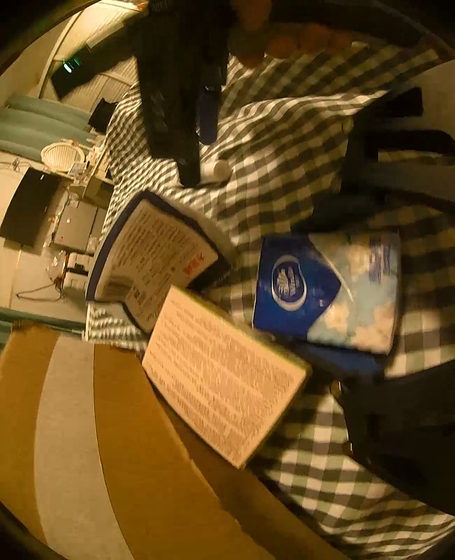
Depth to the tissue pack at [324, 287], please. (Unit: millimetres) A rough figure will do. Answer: approx. 94 mm
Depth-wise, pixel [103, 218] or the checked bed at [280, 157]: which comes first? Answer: the checked bed at [280, 157]
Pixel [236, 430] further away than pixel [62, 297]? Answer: no
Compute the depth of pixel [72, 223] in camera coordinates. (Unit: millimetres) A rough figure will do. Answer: approx. 1226 mm
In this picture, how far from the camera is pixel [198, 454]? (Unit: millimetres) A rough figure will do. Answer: approx. 93 mm
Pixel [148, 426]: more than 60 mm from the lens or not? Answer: yes
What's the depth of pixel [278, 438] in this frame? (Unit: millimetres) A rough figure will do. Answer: approx. 111 mm
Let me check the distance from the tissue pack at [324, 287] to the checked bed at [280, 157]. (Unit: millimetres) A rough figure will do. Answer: approx. 118 mm
